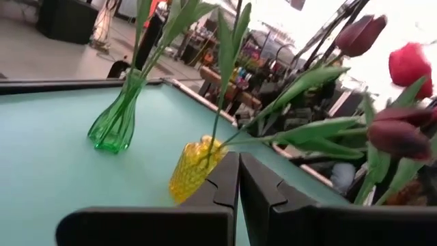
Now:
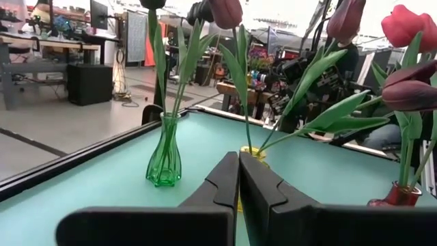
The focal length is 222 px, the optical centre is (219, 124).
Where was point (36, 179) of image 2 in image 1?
out of view
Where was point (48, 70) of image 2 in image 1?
out of view
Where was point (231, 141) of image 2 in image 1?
[195, 126]
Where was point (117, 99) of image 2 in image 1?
[93, 46]
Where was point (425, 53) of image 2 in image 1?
[417, 100]
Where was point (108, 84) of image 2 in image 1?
[88, 27]
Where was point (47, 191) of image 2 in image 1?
out of view
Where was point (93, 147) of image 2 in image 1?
[39, 81]
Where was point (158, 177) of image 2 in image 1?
[101, 138]
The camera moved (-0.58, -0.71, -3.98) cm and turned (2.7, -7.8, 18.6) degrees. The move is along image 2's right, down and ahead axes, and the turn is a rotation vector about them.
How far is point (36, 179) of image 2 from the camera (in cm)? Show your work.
Same point in image 1: out of view, so can't triangulate
Depth by eye ≈ 34.9 cm
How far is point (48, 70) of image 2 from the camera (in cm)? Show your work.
Same point in image 1: out of view, so can't triangulate
Depth by eye ≈ 303.5 cm
